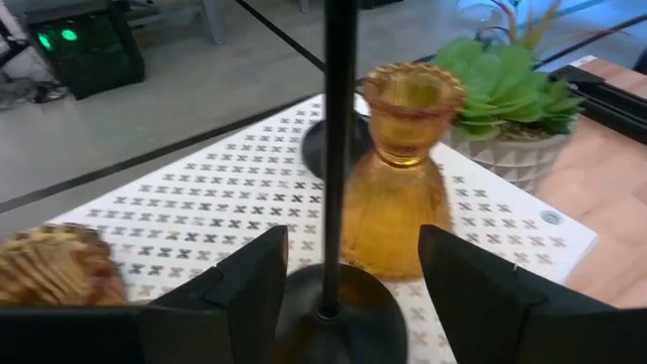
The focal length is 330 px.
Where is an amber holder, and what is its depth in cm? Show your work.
Location: (396, 182)
Opposite edges: (390, 278), (413, 63)
Size in pixels = sqrt((413 - 390)^2 + (278 - 63)^2) = 216 px
Actual size ≈ 10.0 cm
Distance from the camera = focal length * actual size / size in pixels = 330 * 10.0 / 216 = 15.3 cm
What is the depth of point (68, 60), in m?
2.077
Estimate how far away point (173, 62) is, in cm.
253.3
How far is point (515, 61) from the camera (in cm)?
26.3
